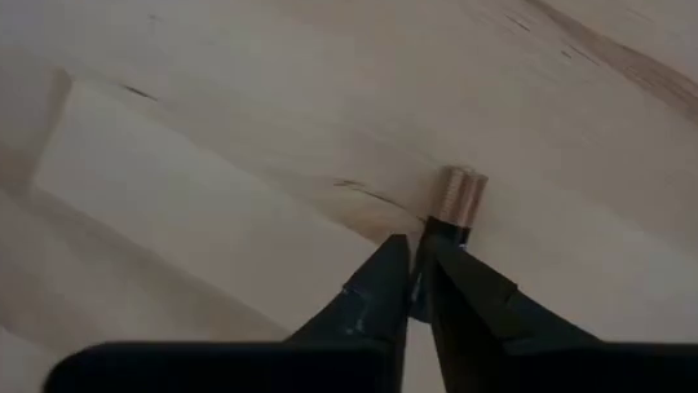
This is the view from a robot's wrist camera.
1. How wide is the copper-topped battery where the fingers would close on it? Use a full sentence.
Edge to edge, the copper-topped battery spans 1.4 centimetres.
2. Please report the distance between the lens and the copper-topped battery. Use a full sentence.
The distance between the camera and the copper-topped battery comes out to 13.0 centimetres.
